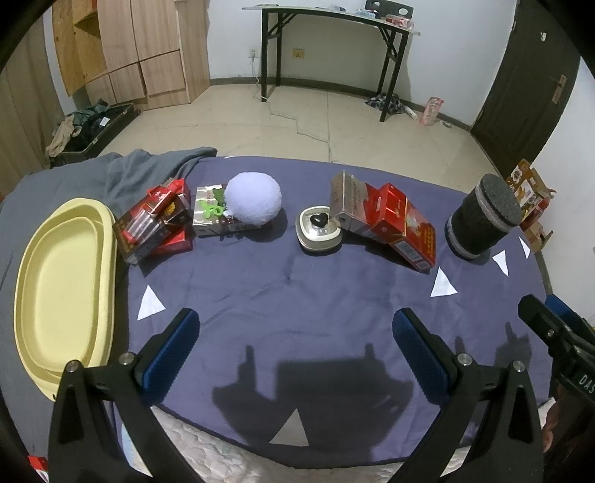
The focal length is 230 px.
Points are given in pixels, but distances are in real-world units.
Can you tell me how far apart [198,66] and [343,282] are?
1944mm

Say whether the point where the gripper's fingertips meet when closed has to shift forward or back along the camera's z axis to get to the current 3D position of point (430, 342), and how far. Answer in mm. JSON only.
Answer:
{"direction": "back", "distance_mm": 58}

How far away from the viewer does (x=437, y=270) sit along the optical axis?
230 mm

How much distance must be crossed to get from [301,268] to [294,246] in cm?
2.5

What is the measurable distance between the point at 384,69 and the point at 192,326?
1.919 meters

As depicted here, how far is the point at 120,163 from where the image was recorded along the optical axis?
0.271 meters

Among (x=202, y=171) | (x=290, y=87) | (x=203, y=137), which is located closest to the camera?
(x=202, y=171)

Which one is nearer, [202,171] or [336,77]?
[202,171]

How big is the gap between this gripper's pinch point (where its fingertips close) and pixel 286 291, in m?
0.088

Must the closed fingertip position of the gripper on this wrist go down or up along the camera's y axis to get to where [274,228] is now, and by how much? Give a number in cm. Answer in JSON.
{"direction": "up", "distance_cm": 5.0}

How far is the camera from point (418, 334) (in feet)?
0.264

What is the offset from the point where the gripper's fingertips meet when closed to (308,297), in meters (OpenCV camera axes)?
(0.013, 0.019, 0.084)

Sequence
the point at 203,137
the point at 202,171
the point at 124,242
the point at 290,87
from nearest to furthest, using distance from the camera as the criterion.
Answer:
the point at 124,242, the point at 202,171, the point at 203,137, the point at 290,87

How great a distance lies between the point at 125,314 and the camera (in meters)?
0.193

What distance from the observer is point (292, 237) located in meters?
0.247

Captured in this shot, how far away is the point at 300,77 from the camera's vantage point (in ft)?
4.911

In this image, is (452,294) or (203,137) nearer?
(452,294)

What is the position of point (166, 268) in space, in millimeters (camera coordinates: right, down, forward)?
(-145, 29, 224)

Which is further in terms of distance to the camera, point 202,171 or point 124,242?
point 202,171

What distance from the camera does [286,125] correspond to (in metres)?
1.177

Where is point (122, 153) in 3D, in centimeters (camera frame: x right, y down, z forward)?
(-108.6, -55.6, 102.3)

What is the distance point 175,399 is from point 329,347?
162 mm

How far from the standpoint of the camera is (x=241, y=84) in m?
1.547

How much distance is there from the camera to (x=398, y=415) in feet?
0.514

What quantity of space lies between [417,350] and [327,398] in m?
0.134

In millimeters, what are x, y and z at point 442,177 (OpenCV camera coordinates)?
(854, -375, 1071)

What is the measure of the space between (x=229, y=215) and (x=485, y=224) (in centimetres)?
27.1
